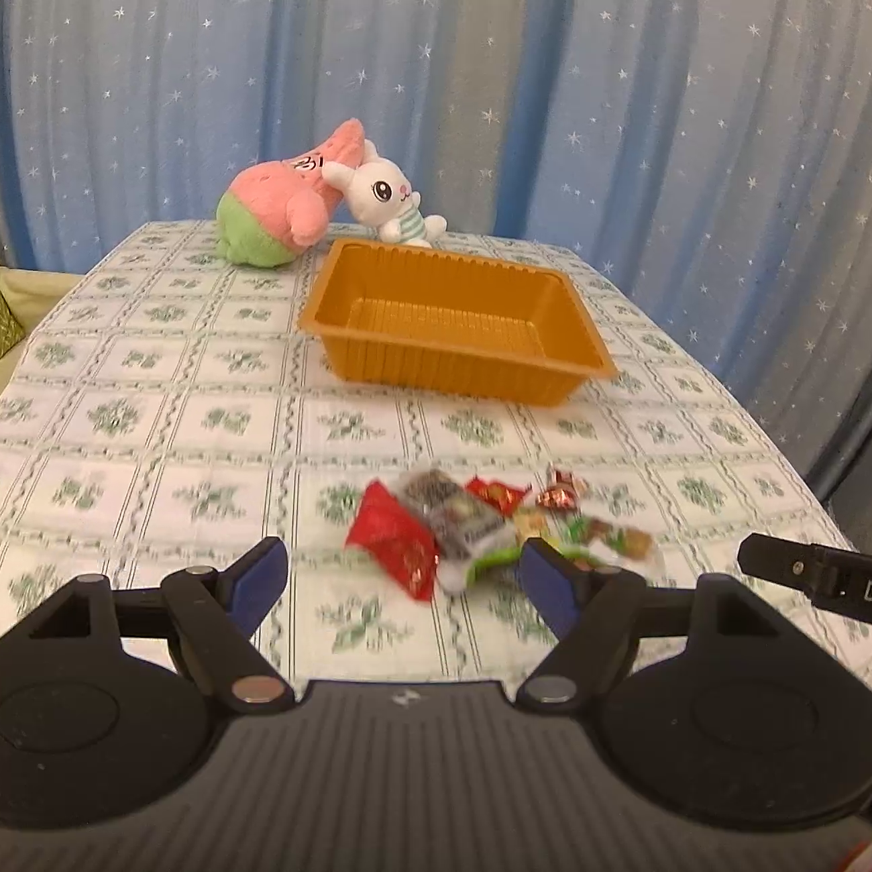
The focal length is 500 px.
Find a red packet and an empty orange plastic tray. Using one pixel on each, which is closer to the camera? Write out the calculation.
Red packet: pixel (393, 540), depth ≈ 27.4 cm
Empty orange plastic tray: pixel (453, 322), depth ≈ 54.9 cm
Depths: 27.4 < 54.9
Closer to the camera: red packet
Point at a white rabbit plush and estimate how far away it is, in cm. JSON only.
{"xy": [386, 195], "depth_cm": 60.6}
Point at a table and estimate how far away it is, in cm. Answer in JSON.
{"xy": [151, 437], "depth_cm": 35.4}
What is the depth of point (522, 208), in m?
0.904
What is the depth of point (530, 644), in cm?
26.6
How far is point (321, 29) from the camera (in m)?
0.694
